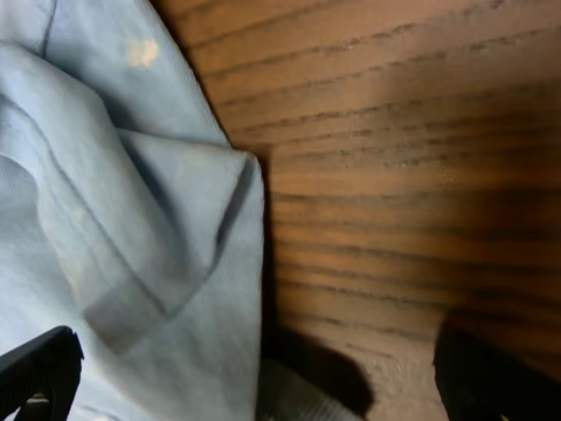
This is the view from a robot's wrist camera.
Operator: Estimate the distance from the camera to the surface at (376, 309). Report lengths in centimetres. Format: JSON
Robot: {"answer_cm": 10.4}
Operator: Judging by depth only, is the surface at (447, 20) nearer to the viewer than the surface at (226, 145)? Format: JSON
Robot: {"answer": true}
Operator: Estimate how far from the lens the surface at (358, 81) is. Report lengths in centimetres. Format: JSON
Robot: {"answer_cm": 9.3}
